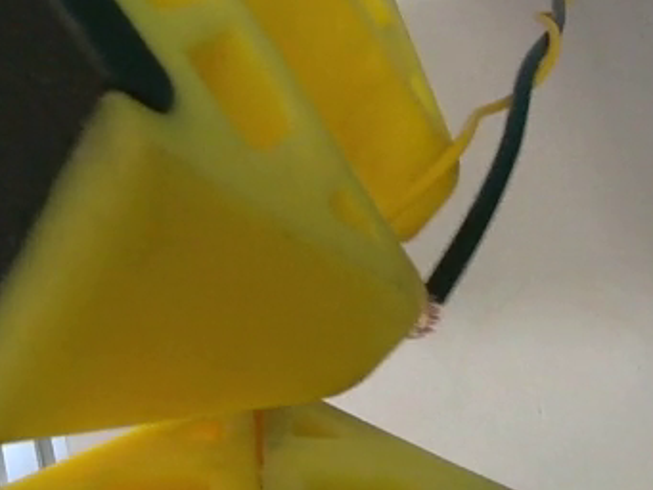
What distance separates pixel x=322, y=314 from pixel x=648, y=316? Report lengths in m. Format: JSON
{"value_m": 0.213}
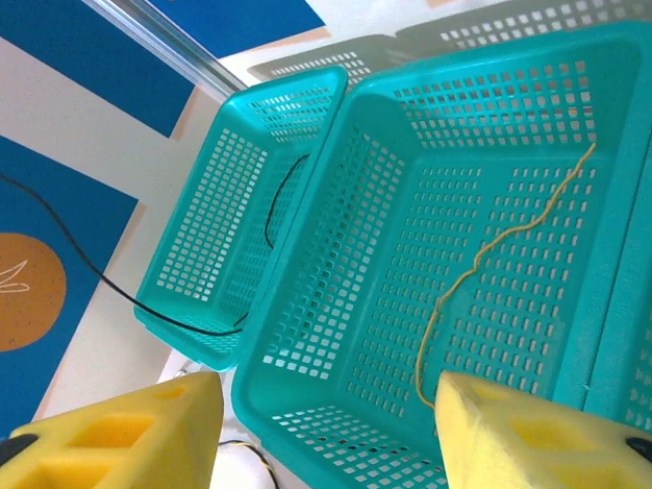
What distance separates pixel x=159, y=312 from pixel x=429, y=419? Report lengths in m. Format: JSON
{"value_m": 0.377}
